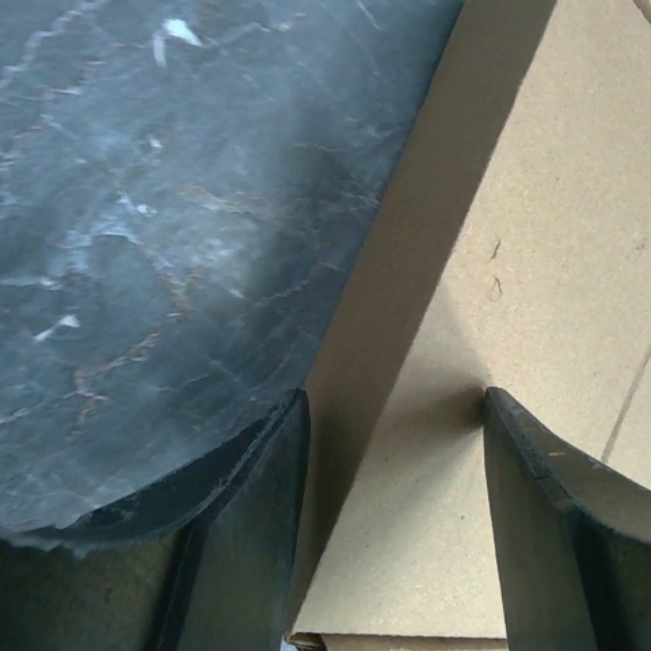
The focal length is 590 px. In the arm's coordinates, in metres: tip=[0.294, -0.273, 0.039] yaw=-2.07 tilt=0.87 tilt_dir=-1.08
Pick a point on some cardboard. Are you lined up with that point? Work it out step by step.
Cardboard: pixel (587, 231)
Going straight down, the gripper lands at: (392, 400)
Error right in the image ≈ 0.055 m
Error up in the image ≈ 0.043 m
Image right, in the arm's axes = (cos(yaw), sin(yaw)) = (cos(-2.07), sin(-2.07)) = (-0.479, -0.878)
Image up, in the arm's axes = (-sin(yaw), cos(yaw)) = (0.878, -0.479)
Move = error right * image right + error up * image up = 0.055 * (-0.479, -0.878) + 0.043 * (0.878, -0.479) = (0.011, -0.069) m
New position = tip + move = (0.294, -0.273) + (0.011, -0.069) = (0.305, -0.342) m
Length of the move = sqrt(0.011^2 + (-0.069)^2) = 0.070 m
Lined up (within 0.02 m)? 0.070 >= 0.02, so no
